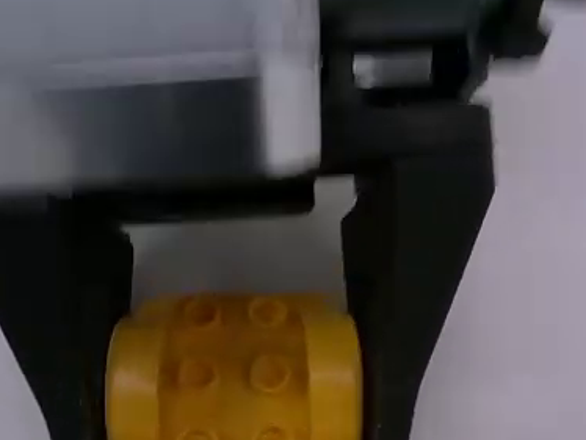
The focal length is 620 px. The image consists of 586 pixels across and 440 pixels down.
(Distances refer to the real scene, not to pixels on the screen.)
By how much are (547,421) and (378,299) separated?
0.222 feet

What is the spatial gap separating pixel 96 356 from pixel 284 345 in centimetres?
4.1

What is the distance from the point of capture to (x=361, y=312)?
0.462 feet

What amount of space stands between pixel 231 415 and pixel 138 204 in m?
0.053

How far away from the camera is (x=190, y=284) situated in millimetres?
181

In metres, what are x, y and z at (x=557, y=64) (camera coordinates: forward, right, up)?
(0.249, 0.101, 0.059)

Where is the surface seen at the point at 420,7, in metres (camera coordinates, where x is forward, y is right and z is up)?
(0.104, 0.020, 0.034)

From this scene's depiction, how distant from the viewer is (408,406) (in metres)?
0.125

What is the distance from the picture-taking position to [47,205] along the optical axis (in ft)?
0.366

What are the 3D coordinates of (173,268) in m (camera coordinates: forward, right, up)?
(0.184, -0.036, -0.015)

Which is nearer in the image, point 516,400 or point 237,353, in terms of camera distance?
point 237,353

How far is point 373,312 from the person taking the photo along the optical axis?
0.128 meters

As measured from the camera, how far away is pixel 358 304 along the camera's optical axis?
0.146m

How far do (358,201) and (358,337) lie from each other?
3.5 centimetres

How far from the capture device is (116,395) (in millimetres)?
125

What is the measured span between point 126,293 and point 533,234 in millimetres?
125

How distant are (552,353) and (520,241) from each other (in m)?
0.038

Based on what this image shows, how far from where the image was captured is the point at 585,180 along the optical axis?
0.210 meters

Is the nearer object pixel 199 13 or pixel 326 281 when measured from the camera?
pixel 199 13

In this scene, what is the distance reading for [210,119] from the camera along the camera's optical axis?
5.5cm

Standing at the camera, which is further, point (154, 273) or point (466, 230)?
point (154, 273)

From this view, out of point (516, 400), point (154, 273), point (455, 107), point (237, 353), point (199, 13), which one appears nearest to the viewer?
point (199, 13)

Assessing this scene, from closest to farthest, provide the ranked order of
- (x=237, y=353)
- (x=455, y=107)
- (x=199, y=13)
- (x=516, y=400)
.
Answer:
1. (x=199, y=13)
2. (x=455, y=107)
3. (x=237, y=353)
4. (x=516, y=400)
